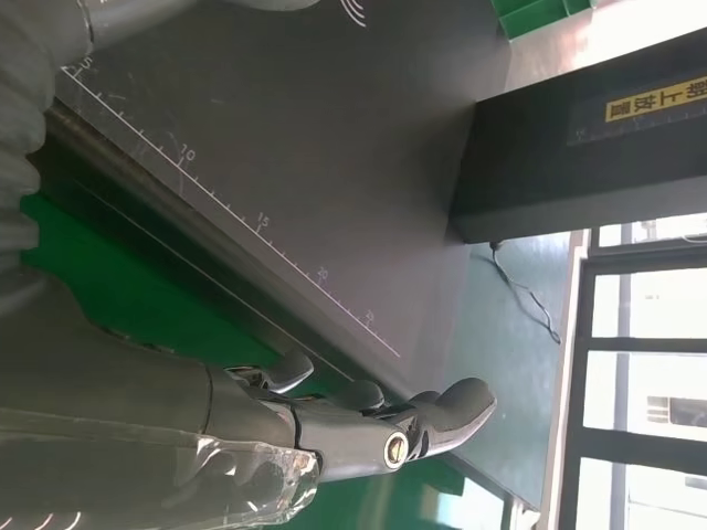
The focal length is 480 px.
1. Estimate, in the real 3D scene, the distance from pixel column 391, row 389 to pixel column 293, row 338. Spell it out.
eight centimetres
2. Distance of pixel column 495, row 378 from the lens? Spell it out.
fifty-one centimetres
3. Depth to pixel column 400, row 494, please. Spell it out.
forty-four centimetres
